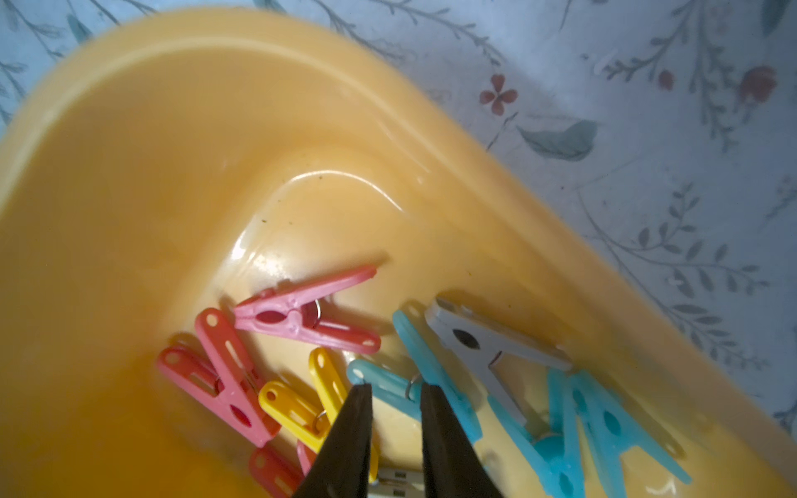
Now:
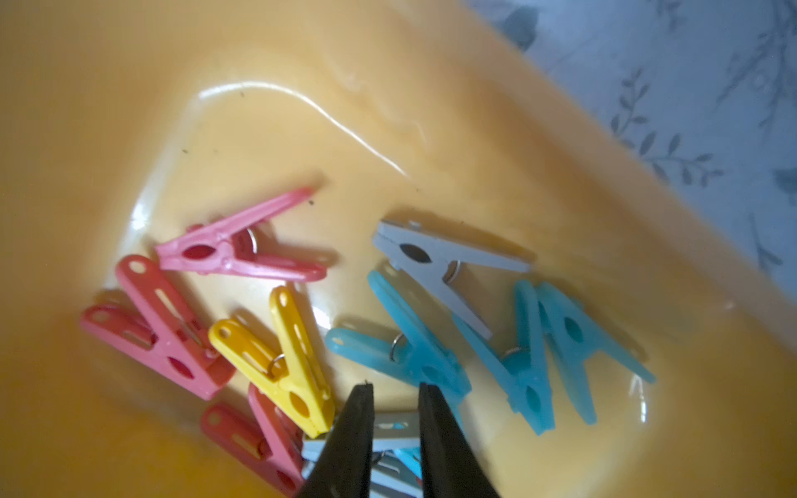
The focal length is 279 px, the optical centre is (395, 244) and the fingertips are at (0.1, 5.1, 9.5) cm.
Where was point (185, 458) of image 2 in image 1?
[233, 497]
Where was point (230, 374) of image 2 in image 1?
[279, 427]
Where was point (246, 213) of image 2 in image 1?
[317, 288]
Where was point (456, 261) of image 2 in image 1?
[502, 351]
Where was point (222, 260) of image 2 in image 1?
[290, 327]
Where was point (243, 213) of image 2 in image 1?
[315, 288]
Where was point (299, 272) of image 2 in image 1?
[357, 342]
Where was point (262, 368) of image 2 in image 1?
[307, 424]
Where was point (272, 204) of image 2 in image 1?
[342, 283]
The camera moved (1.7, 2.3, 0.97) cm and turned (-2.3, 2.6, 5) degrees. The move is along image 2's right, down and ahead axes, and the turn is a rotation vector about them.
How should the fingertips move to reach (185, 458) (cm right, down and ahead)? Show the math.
In image 1: (233, 497)
Lens distortion: small
Without the rotation = (233, 497) rotated by (2.3, -2.6, -5) degrees = (244, 497)
Shift in x = 244 - 185 = 59 px
Pixels from centre = 244 - 395 = -151 px
Depth = (focal length * move right - pixels from centre * move ahead) / shift = (279 * 1.7 - (-151) * 0.97) / 59 = (474.3 - (-146.47)) / 59 = 620.77 / 59 = 10.5 cm
Right of the camera: about -7.9 cm
Down from the camera: about 7.6 cm
From the fingertips = (right, down, depth) - fingertips = (-7.9, 7.6, 10.5) - (0.1, 5.1, 9.5) = (-8.0, 2.5, 1.0) cm
Between the fingers? no
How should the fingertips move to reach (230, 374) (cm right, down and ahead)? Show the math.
In image 1: (279, 427)
Lens distortion: small
Without the rotation = (279, 427) rotated by (2.3, -2.6, -5) degrees = (283, 424)
Shift in x = 283 - 230 = 53 px
Pixels from centre = 283 - 395 = -112 px
Depth = (focal length * move right - pixels from centre * move ahead) / shift = (279 * 1.7 - (-112) * 0.97) / 53 = (474.3 - (-108.64)) / 53 = 582.94 / 53 = 11.0 cm
Right of the camera: about -6.5 cm
Down from the camera: about 4.8 cm
From the fingertips = (right, down, depth) - fingertips = (-6.5, 4.8, 11.0) - (0.1, 5.1, 9.5) = (-6.6, -0.3, 1.5) cm
Between the fingers? no
